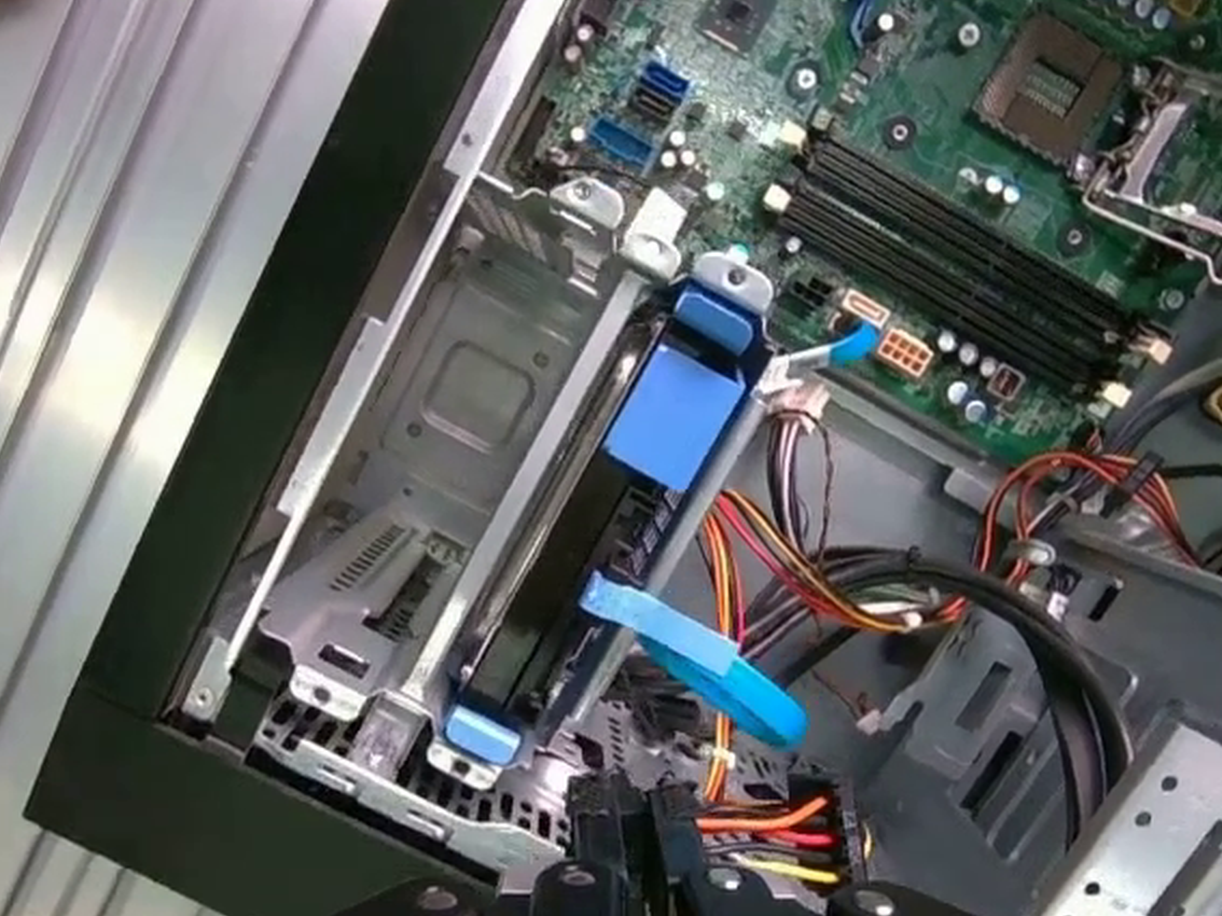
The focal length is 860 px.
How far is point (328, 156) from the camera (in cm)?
16.0
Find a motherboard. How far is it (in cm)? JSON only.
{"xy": [992, 167], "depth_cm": 30.9}
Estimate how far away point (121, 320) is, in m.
0.34
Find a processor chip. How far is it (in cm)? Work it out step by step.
Position in the image: (1046, 95)
Edges: (1019, 140), (1083, 38)
Size in pixels = √((1083 − 1019)² + (140 − 38)²) = 120 px
Real size ≈ 4.1 cm
Distance from the camera = focal length × real size / size in pixels = 860 × 4.1 / 120 = 29.4 cm
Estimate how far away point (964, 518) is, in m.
0.34
